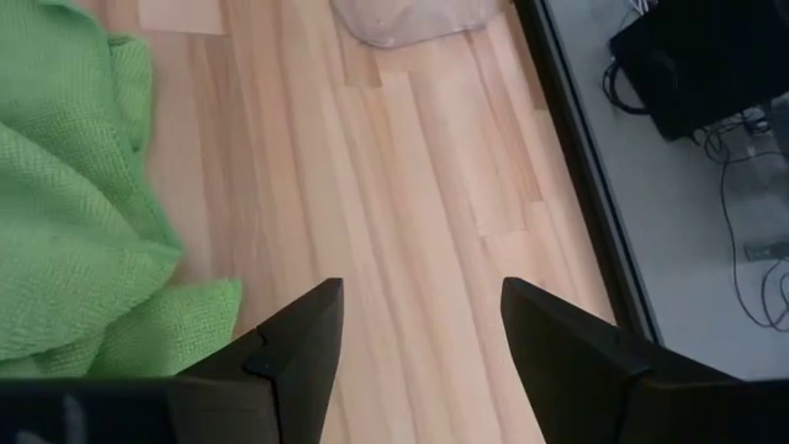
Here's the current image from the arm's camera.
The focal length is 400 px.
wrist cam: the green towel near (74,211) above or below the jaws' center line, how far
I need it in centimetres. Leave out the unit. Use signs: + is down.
-0.8
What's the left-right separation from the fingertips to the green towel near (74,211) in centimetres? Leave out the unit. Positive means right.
-12.9
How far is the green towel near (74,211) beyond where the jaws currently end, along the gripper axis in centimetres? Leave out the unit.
4.5
